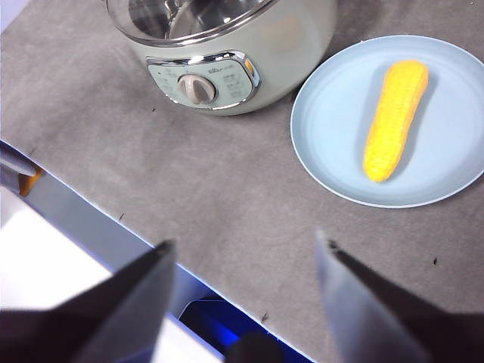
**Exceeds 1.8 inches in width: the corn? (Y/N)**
N

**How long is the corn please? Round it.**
5 inches

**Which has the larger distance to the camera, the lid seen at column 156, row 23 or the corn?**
The lid

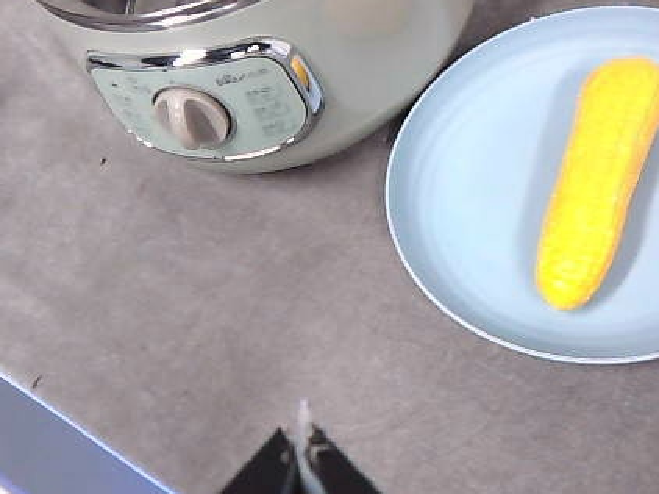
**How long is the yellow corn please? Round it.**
5 inches

